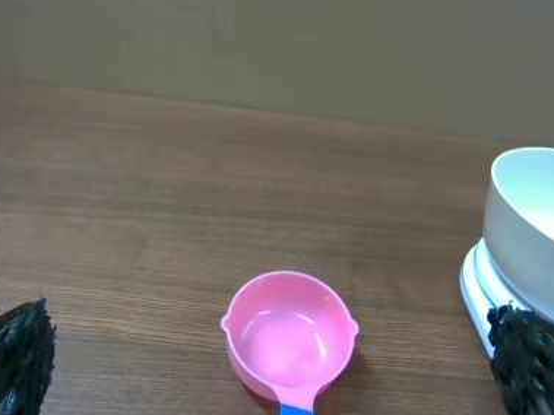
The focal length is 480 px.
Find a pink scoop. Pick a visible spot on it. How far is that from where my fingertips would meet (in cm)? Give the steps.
Where the fingertips would meet: at (278, 332), depth ≈ 9.5 cm
Pink scoop: at (290, 326), depth ≈ 30.1 cm
Forward = object depth − fingertip depth = 30.1 − 9.5 = 20.6 cm
Right of the fingertips ≈ 0.5 cm
Down from the fingertips ≈ 6.9 cm
Straight-line distance = √(forward² + right² + down²) = √(20.6² + 0.5² + 6.9²) = 21.7 cm
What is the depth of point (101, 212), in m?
0.395
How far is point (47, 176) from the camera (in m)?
0.432
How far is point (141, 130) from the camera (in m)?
0.534
